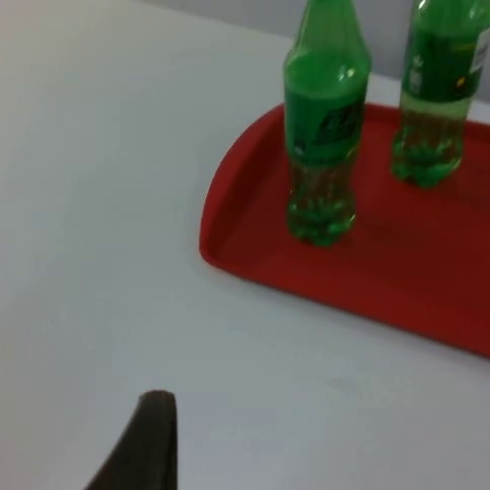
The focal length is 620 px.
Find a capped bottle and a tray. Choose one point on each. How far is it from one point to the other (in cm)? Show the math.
Capped bottle: at (323, 133), depth ≈ 45.7 cm
Tray: at (424, 264), depth ≈ 52.4 cm
Gap across the image ≈ 13.9 cm
Depth gap = 52.4 - 45.7 = 6.7 cm
Total distance = √(gap across the image² + depth gap²) = √(13.9² + 6.7²) = 15.4 cm
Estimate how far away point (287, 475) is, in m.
0.43
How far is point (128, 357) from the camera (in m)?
0.51
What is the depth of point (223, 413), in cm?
46.4
